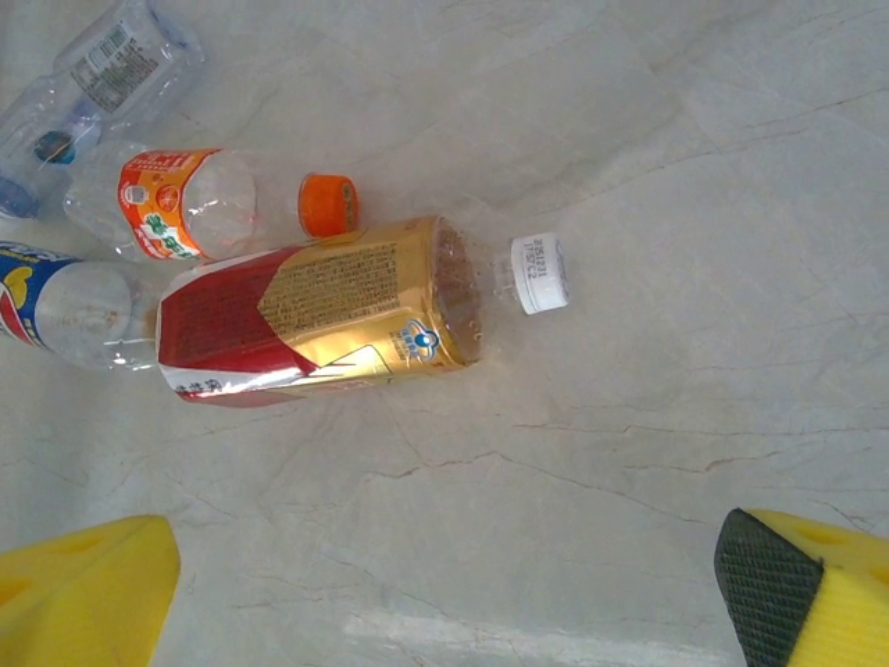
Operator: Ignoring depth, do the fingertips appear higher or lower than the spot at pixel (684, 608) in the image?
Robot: In the image, the fingertips appear higher than the spot at pixel (684, 608).
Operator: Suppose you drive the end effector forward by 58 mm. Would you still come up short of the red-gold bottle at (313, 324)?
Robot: Yes
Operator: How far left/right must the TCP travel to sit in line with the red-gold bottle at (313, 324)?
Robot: 2.0 in left, more or less.
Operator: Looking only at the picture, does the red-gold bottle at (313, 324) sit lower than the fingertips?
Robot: No.
